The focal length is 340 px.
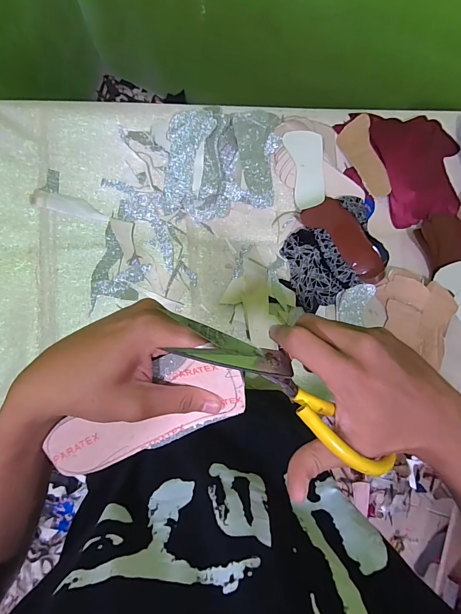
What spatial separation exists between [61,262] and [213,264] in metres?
0.291

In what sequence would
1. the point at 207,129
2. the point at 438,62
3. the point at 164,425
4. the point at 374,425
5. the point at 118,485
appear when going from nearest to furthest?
the point at 374,425, the point at 164,425, the point at 118,485, the point at 207,129, the point at 438,62

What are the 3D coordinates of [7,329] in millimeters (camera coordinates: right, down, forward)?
(-412, 42, 623)

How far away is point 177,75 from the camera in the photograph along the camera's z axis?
4.295ft

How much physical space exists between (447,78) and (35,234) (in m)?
1.206

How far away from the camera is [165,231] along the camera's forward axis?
66.4 cm

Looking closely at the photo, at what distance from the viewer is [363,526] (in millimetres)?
277

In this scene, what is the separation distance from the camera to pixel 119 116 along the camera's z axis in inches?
25.95

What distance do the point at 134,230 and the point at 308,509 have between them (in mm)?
548

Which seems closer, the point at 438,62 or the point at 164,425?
the point at 164,425

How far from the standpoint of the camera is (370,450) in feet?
0.774

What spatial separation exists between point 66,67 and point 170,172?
881 millimetres

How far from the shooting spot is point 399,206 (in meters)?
0.693

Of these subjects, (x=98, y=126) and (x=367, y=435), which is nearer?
(x=367, y=435)

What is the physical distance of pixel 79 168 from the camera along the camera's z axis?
25.63 inches

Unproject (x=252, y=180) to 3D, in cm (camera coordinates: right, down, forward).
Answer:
(4.4, -25.2, 67.4)

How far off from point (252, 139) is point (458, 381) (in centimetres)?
65.8

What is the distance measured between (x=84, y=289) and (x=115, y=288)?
57 mm

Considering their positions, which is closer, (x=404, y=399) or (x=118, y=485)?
(x=404, y=399)

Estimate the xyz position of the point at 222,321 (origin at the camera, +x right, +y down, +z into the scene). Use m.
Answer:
(-0.016, 0.030, 0.672)

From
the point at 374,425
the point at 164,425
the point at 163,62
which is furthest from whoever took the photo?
the point at 163,62

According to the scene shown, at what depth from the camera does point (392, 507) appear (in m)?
1.446

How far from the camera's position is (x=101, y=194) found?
65.5cm
